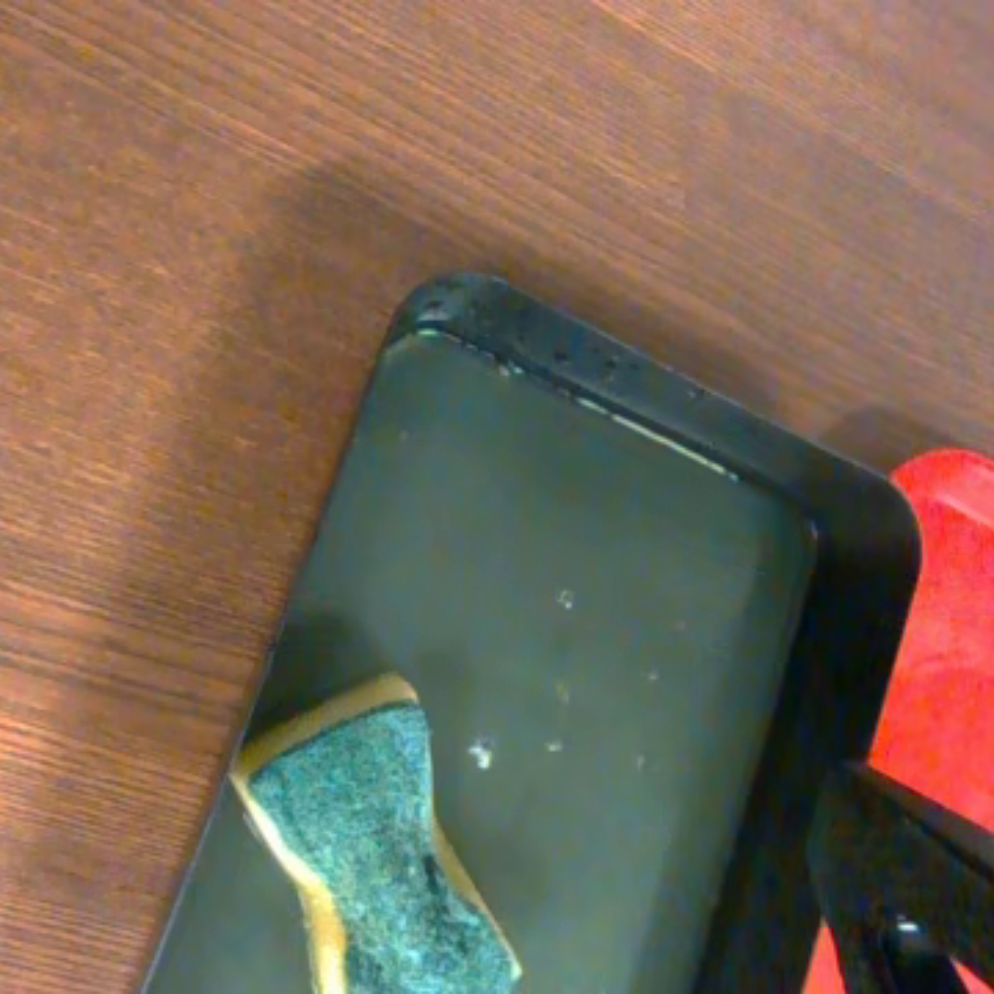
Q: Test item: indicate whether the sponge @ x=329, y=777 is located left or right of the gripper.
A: I'd say left.
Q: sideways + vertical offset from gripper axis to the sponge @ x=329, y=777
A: It's 1.2 cm left and 9.6 cm down.
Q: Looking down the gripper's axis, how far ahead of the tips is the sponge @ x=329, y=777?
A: 10.7 cm from the fingertips.
